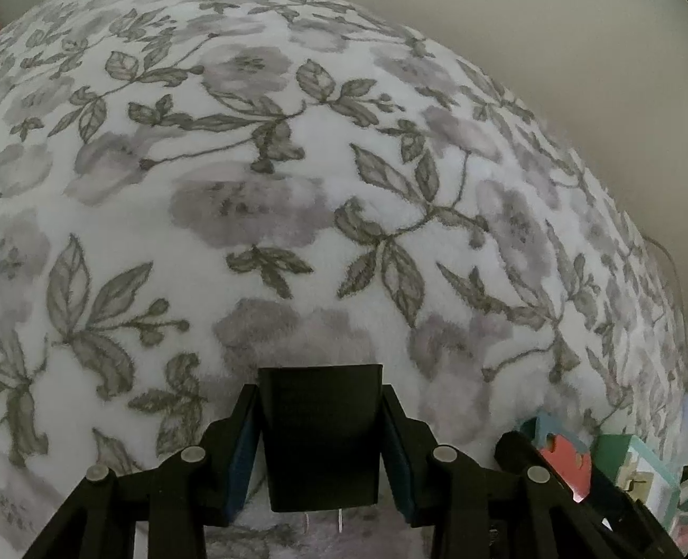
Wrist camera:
More than 4 centimetres between the camera and the surface at (244, 445)?

Yes

what is distance of the surface at (407, 86) to the camera
Report lengths in centimeters.

21.7 centimetres

I'd like the distance from the camera to the surface at (579, 248). Report lengths in centimeters.

21.7 centimetres

Distance of the surface at (288, 374) from the lens, in centimeters?

9.9 centimetres

The surface at (296, 241) — depth, in centimeters?

14.7 centimetres

